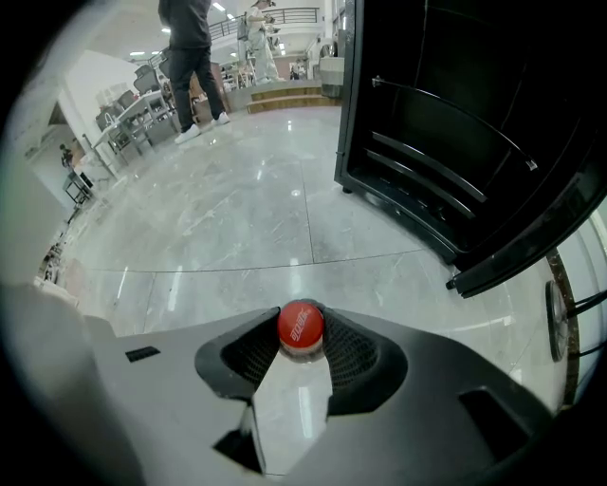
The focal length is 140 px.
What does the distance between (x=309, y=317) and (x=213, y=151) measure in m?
0.91

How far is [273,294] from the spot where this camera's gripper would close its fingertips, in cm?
15.3

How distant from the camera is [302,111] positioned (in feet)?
3.47

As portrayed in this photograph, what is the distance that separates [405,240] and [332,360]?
310 millimetres

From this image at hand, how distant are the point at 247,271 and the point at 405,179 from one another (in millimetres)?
402

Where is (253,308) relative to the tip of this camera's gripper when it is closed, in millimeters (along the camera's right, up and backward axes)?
(-82, -66, -126)

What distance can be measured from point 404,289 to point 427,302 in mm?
58

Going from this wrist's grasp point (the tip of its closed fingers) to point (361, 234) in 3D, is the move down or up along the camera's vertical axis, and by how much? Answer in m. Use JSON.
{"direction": "up", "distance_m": 0.068}

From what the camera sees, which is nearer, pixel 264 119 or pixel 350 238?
pixel 350 238

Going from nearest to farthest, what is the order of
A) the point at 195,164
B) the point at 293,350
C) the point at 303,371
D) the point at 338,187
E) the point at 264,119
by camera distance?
the point at 293,350 < the point at 303,371 < the point at 338,187 < the point at 195,164 < the point at 264,119

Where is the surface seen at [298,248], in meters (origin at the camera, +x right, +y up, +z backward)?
(-0.012, -0.014, -0.295)

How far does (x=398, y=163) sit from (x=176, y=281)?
0.56m

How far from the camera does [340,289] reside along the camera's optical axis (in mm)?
247

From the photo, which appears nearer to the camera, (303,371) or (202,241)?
(303,371)

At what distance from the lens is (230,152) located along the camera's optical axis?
587mm

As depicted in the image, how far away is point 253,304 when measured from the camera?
0.24 meters

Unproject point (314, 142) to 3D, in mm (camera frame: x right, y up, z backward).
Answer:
(49, 459, -586)

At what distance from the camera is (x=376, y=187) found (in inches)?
11.71

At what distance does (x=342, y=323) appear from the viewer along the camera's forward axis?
0.277ft

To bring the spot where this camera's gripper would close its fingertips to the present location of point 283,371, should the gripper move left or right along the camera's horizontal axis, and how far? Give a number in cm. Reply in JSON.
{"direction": "left", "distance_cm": 2.6}

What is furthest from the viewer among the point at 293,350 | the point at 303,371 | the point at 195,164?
the point at 195,164

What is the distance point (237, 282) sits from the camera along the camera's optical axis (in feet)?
0.85

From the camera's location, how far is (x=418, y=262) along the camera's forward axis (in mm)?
263

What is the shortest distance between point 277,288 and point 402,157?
377 millimetres

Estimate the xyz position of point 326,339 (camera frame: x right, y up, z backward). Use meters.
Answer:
(0.018, -0.075, -0.097)

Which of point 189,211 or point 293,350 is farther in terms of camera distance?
point 189,211

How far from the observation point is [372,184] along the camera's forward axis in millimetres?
302
